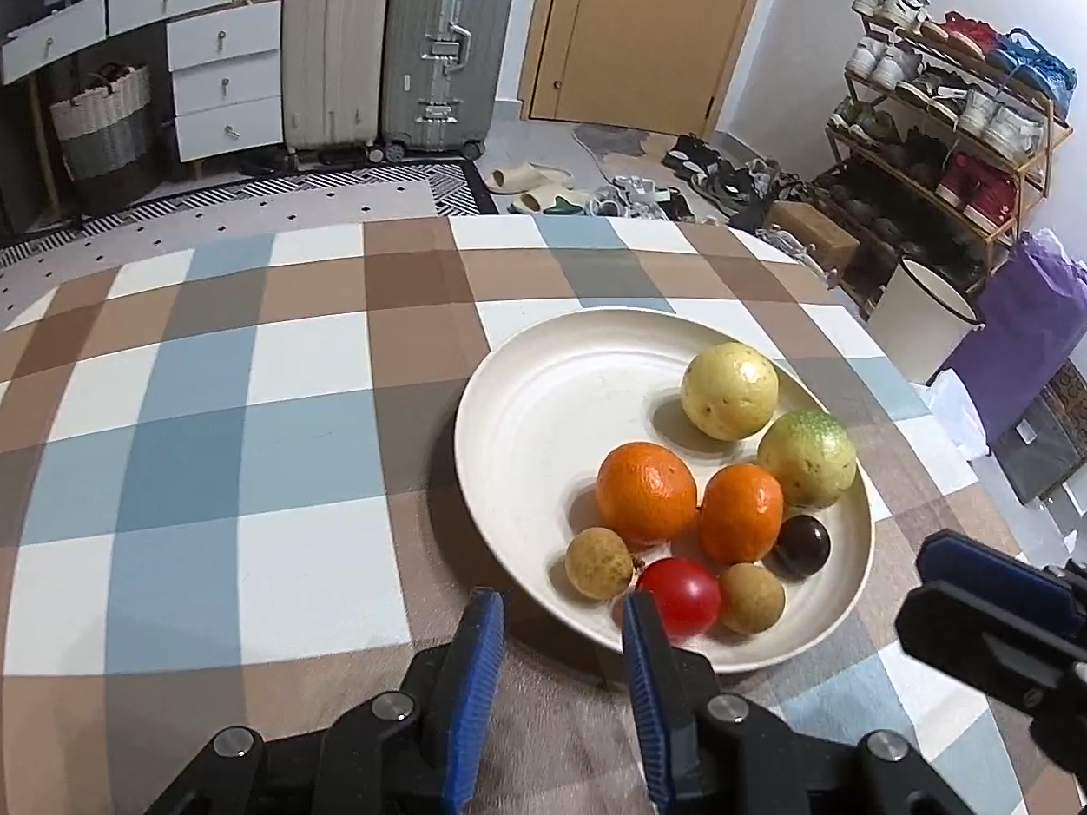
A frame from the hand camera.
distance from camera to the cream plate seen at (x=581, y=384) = 26.6 centimetres
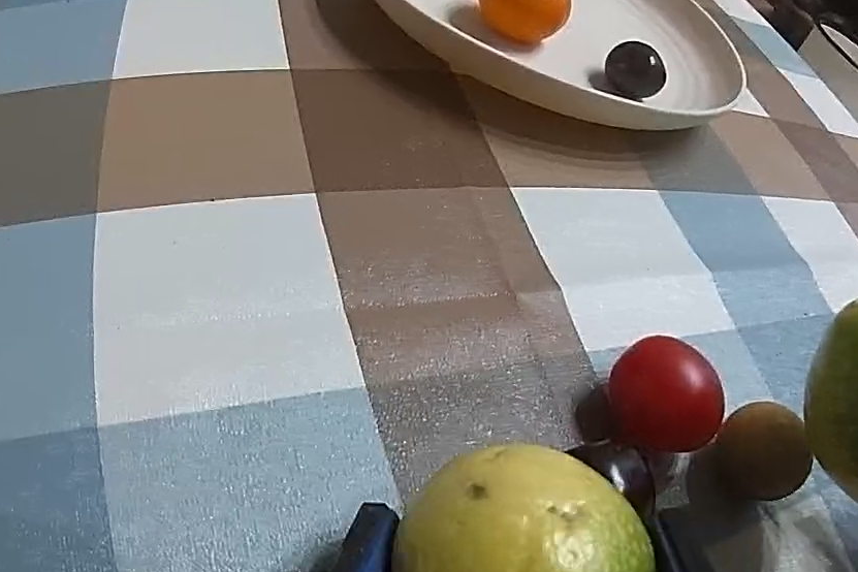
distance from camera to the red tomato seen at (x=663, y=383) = 15.6 centimetres
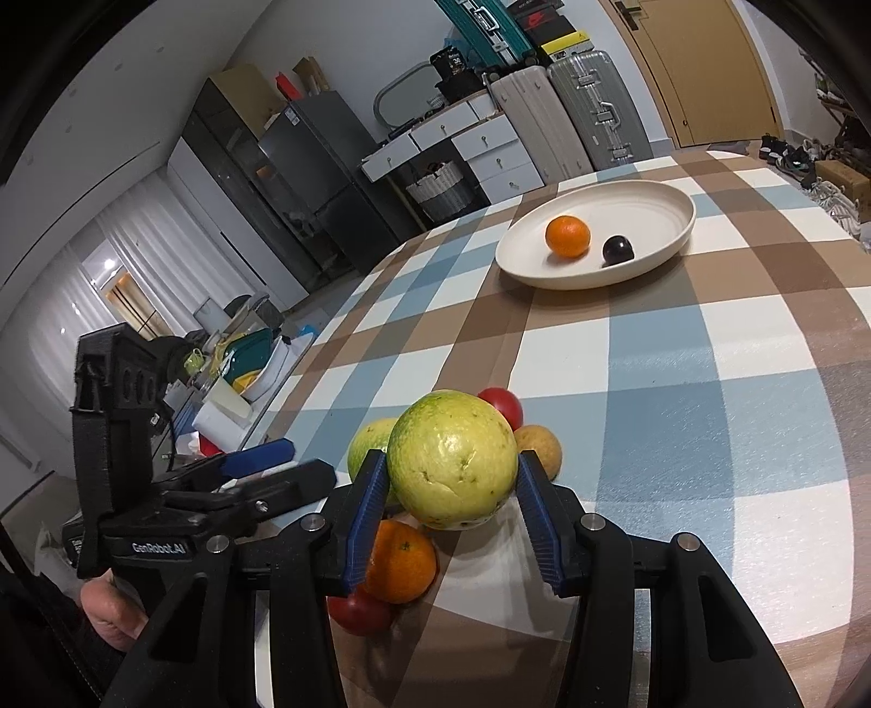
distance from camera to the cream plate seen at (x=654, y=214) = 24.6 centimetres
